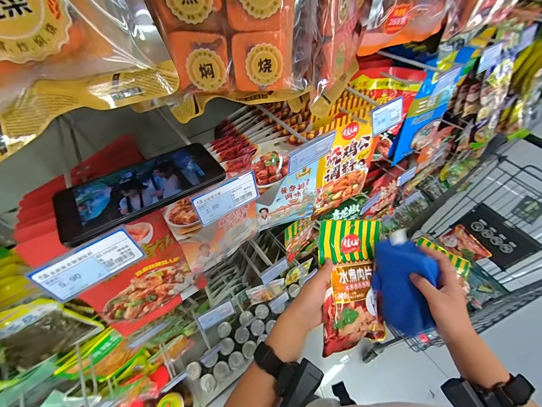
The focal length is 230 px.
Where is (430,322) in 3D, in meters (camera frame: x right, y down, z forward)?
(0.261, 0.195, 0.376)

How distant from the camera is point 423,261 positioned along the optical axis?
1.274ft

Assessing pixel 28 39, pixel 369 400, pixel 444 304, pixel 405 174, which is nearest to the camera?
pixel 28 39

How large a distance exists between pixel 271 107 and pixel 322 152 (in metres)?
0.15

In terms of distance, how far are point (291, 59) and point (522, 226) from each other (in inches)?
99.77

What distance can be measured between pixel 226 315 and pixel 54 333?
1.190 ft

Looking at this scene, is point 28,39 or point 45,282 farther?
point 45,282

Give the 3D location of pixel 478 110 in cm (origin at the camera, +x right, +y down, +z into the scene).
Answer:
(71.2, -31.8, 79.1)

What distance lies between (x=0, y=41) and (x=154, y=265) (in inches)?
12.21

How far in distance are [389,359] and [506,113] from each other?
144.9cm

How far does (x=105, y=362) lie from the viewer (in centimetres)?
63.7

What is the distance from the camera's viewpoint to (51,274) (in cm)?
19.9

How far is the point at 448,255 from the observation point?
0.80 meters

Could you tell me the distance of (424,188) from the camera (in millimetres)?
1583

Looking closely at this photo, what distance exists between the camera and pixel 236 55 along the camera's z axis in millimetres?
238

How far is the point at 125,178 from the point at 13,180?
1.133 feet

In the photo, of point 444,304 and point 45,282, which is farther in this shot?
point 444,304

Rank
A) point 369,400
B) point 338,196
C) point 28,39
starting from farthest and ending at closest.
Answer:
point 369,400 → point 338,196 → point 28,39

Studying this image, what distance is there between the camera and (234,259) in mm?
1016

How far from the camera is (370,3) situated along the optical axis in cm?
31.7

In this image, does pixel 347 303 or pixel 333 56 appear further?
pixel 347 303

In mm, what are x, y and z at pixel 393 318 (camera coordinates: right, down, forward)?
(222, 206, 414)

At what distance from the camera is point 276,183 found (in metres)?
0.42
